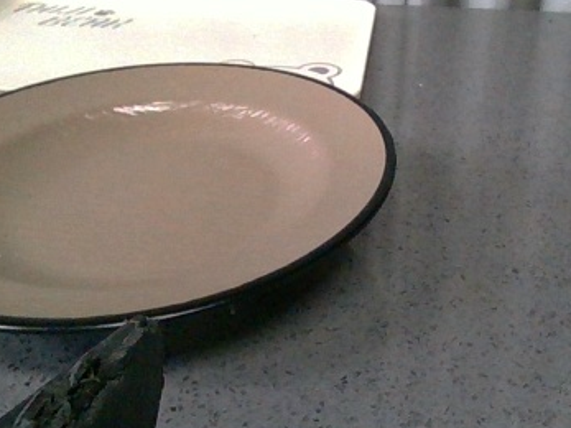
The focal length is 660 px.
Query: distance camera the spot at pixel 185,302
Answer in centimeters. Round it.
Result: 21
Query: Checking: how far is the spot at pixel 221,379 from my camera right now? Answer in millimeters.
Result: 247
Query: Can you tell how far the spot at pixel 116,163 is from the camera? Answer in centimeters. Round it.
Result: 35
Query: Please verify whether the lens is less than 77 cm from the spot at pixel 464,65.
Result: yes
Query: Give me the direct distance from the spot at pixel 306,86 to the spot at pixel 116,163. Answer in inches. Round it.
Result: 4
